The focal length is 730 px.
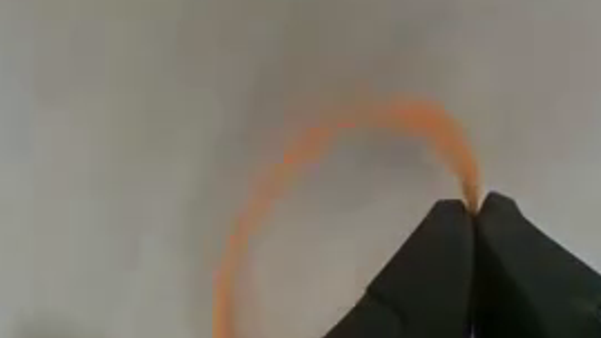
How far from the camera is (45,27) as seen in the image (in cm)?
11.3

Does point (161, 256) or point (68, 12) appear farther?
point (161, 256)

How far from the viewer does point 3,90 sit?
11.7cm

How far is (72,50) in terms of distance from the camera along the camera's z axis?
11.4 centimetres

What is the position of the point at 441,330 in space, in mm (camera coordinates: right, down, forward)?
(13, 15, 67)

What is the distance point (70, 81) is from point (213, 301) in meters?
0.047

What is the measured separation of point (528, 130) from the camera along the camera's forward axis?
4.79 inches

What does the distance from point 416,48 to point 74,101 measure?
0.179 feet

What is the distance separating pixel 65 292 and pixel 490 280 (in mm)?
81

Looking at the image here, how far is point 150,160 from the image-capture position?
0.123m

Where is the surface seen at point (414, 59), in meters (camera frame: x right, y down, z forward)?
(0.019, -0.018, 0.115)

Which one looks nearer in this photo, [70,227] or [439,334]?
[439,334]

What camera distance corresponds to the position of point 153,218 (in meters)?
0.129

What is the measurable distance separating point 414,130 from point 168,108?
0.040 metres

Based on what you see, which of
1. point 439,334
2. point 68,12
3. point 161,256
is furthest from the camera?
point 161,256

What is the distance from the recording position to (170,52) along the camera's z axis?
0.114 metres

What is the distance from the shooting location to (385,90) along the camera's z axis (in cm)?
11.8

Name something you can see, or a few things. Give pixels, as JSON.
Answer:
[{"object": "orange rubber band", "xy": [325, 182]}]
